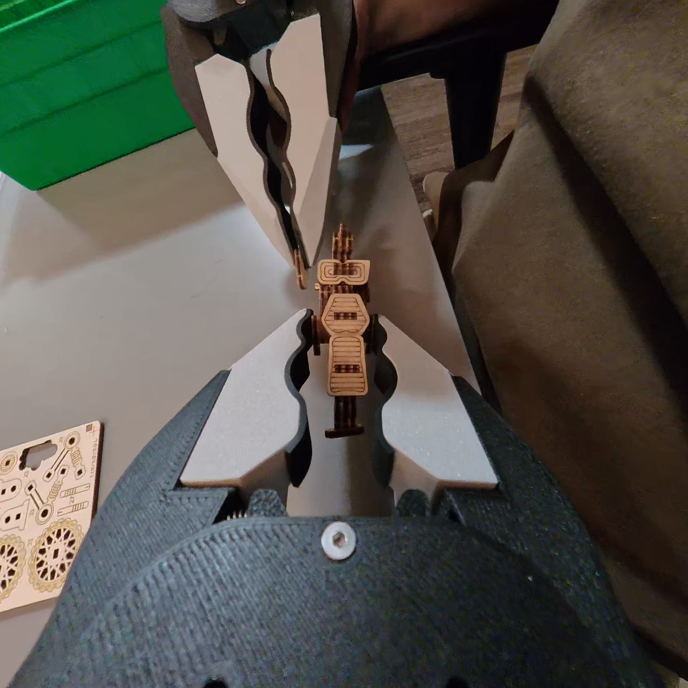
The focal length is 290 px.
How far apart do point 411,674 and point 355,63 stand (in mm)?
256

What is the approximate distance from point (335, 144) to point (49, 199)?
35.0 centimetres

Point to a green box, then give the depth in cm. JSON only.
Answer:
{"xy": [82, 85], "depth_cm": 24.7}

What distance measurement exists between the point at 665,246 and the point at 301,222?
0.132m

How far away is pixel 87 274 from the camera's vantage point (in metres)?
0.247

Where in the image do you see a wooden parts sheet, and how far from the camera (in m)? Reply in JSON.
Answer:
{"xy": [44, 510], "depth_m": 0.173}

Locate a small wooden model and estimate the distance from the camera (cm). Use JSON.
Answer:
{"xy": [344, 335], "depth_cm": 11.3}

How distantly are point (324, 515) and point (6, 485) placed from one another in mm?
207

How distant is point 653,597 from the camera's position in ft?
0.393

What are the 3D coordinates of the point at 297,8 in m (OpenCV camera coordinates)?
(-0.020, -0.144, 0.124)

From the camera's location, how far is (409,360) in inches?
3.95

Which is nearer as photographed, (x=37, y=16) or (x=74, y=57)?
(x=37, y=16)

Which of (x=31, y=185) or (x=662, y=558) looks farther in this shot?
(x=31, y=185)

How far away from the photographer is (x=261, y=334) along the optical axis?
0.641 feet

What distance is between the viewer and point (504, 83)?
134.6 centimetres

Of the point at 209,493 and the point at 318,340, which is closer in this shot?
the point at 209,493

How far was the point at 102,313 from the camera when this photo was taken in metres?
0.228

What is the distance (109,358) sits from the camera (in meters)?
0.209

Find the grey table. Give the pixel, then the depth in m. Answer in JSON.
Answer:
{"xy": [130, 335], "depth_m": 0.214}

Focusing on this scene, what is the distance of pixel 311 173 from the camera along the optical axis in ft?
0.431

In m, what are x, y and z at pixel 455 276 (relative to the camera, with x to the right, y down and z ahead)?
(0.061, -0.037, 0.159)
